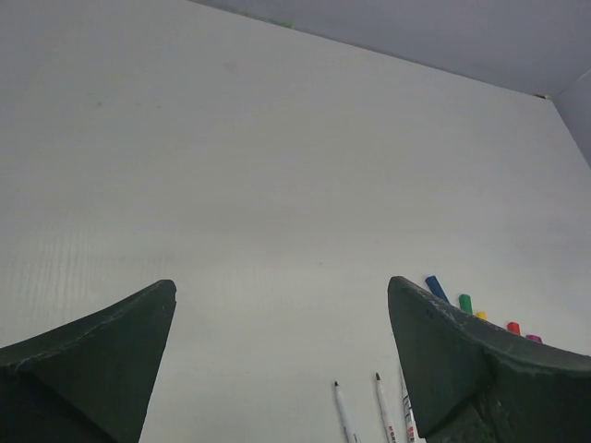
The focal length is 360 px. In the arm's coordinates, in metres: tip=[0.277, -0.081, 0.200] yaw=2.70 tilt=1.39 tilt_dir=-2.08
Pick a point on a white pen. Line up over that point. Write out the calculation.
White pen: at (386, 419)
Spot straight below the gripper: (207, 362)
Offset right in the picture ~ 0.165 m
Offset up in the picture ~ -0.040 m
Picture right, in the arm's axes = (cos(yaw), sin(yaw)) = (cos(2.70), sin(2.70)) = (-0.904, 0.427)
Picture up, in the arm's axes = (-sin(yaw), cos(yaw)) = (-0.427, -0.904)
Move = offset right * picture right + offset up * picture up = 0.165 * (-0.904, 0.427) + (-0.040) * (-0.427, -0.904) = (-0.132, 0.107) m
New position = tip + move = (0.277, -0.081) + (-0.132, 0.107) = (0.145, 0.026) m
Length of the move = sqrt((-0.132)**2 + 0.107**2) = 0.170 m
Lined up to begin with (within 0.02 m)? 0.170 >= 0.02, so no
